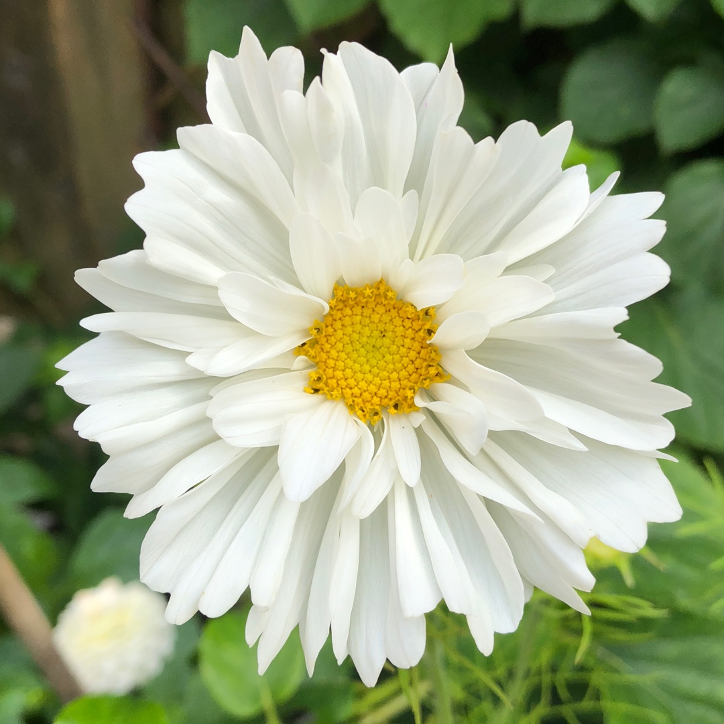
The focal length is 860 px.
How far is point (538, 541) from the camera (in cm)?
9.4
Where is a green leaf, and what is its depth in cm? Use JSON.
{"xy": [243, 668], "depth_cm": 12.8}
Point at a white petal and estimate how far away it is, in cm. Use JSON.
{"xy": [381, 116], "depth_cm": 9.3}
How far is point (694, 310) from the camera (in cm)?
16.8
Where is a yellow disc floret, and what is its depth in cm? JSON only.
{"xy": [373, 352], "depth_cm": 10.7}
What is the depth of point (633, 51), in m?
0.17
